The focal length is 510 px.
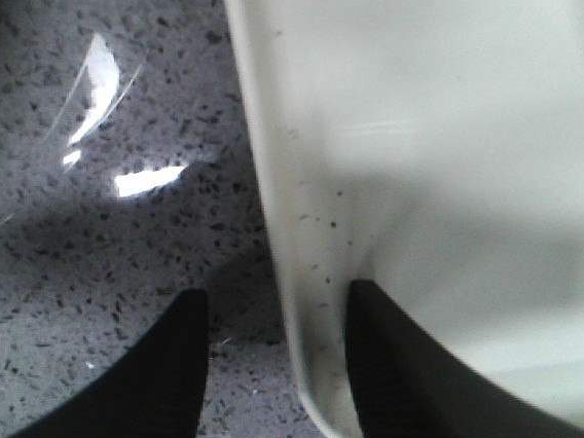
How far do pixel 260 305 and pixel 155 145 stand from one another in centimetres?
4.5

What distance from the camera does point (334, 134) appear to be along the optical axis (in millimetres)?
108

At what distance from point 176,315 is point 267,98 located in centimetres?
4.6

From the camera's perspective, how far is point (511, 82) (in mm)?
105

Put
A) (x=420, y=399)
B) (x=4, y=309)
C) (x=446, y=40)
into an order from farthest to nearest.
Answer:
1. (x=4, y=309)
2. (x=446, y=40)
3. (x=420, y=399)

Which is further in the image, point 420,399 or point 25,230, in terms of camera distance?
point 25,230

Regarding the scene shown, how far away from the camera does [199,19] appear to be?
102 millimetres

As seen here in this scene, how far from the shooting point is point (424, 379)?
8.0 cm

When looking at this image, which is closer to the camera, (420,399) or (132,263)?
(420,399)

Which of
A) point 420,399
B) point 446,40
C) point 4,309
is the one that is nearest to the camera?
point 420,399

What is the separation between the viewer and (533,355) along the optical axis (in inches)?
4.71

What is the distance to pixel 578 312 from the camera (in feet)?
0.397

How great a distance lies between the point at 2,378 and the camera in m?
0.129

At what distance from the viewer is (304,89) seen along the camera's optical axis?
0.105m

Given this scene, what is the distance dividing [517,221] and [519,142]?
18 mm

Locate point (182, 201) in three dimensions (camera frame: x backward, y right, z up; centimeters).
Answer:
(-11.4, -2.5, 0.4)

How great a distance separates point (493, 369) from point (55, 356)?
105mm

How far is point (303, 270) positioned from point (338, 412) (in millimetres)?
36

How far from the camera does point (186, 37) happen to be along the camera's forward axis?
103 mm

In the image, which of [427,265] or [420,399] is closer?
[420,399]

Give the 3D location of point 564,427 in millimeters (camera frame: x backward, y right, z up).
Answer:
(-69, 35, -27)

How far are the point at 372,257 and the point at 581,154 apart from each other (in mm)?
49

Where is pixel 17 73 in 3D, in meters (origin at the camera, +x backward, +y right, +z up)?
(-0.105, -0.058, 0.031)
